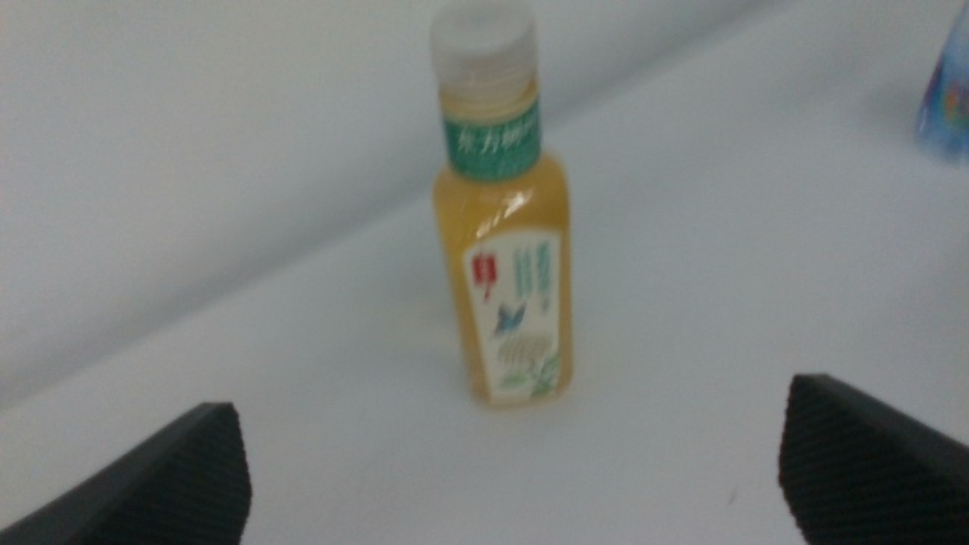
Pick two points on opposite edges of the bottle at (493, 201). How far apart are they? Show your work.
Real span ≈ 5.9 cm
Edge pixels: (434, 210), (566, 191)
Span in pixels = sqrt((566 - 434)^2 + (210 - 191)^2) = 133 px
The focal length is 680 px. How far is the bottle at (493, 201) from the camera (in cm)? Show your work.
Distance from the camera = focal length * real span / span in pixels = 680 * 5.9 / 133 = 30.2 cm
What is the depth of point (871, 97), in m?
0.530
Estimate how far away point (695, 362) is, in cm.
39.1
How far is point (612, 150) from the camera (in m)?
0.528
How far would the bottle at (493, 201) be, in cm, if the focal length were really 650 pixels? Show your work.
Distance from the camera = focal length * real span / span in pixels = 650 * 5.9 / 133 = 28.8 cm
